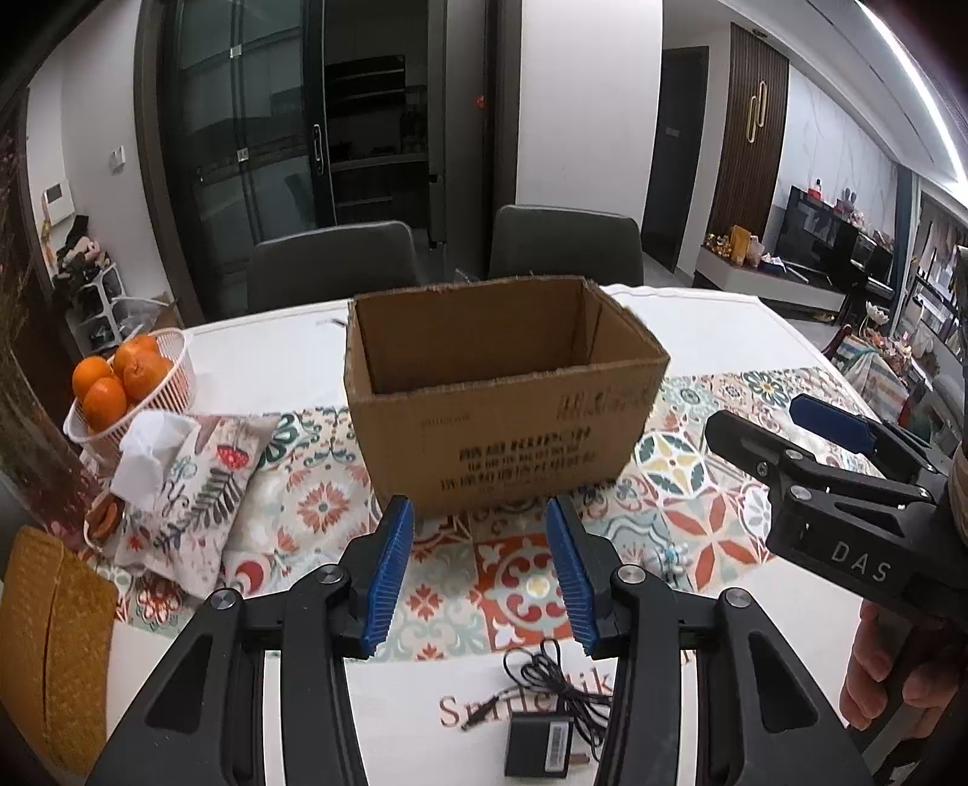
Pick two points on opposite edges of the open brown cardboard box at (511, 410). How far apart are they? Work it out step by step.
Real size ~ 20.4 cm
Opposite edges: (494, 280), (524, 500)
Apparent size = sqrt((524 - 494)**2 + (500 - 280)**2) = 222 px
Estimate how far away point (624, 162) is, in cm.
119.3
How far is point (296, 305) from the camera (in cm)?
66.8
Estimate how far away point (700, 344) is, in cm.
55.0
